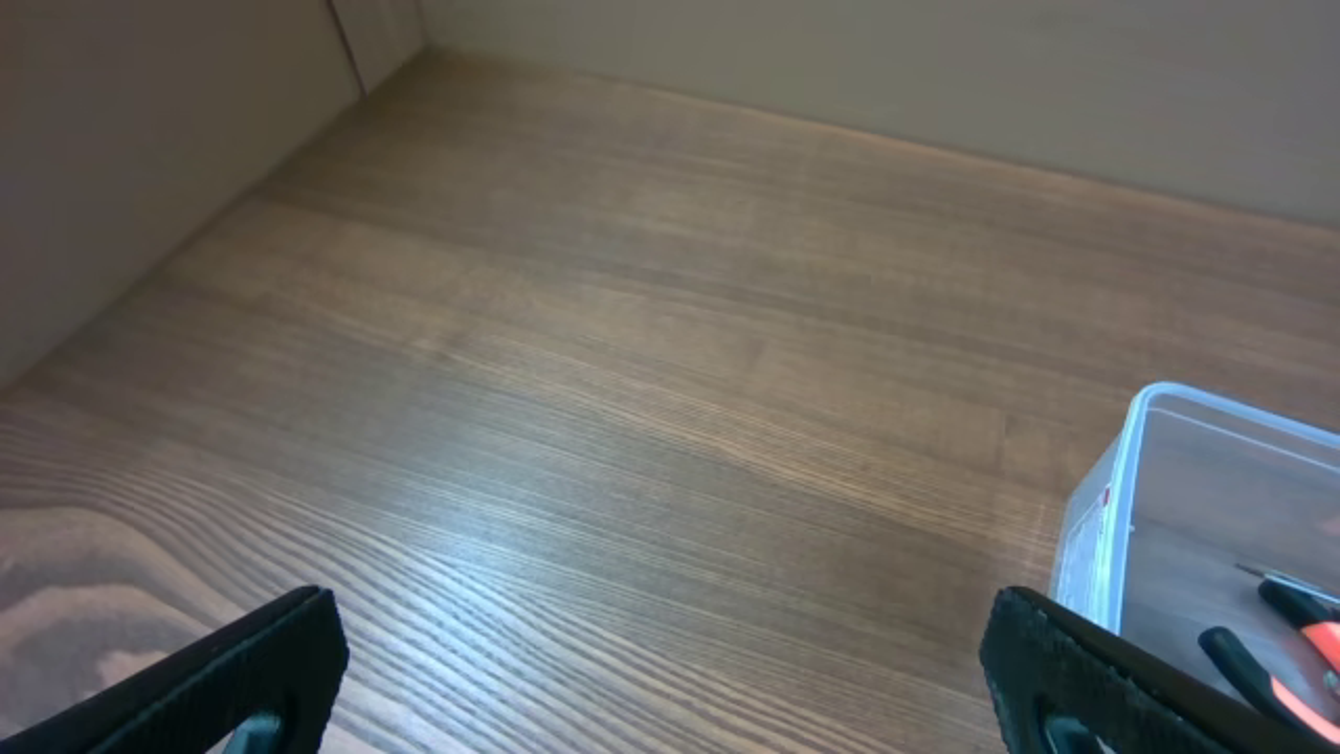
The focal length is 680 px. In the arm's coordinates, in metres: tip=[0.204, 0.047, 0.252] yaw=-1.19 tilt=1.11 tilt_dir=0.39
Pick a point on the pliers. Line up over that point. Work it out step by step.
Pliers: pixel (1286, 593)
Going straight down, the gripper lands: below the picture
Offset right in the picture ≈ 0.320 m
Offset up in the picture ≈ 0.097 m
Picture right, in the arm's axes = (cos(yaw), sin(yaw)) = (cos(-1.19), sin(-1.19)) = (0.372, -0.928)
Picture up, in the arm's axes = (-sin(yaw), cos(yaw)) = (0.928, 0.372)
Move = offset right × picture right + offset up × picture up = 0.320 × (0.372, -0.928) + 0.097 × (0.928, 0.372) = (0.209, -0.261) m
Target = tip + move = (0.204, 0.047) + (0.209, -0.261) = (0.413, -0.214) m
Length of the move = √(0.209² + (-0.261)²) = 0.334 m
Already lined up (within 0.02 m)? 0.334 ≥ 0.02, so no
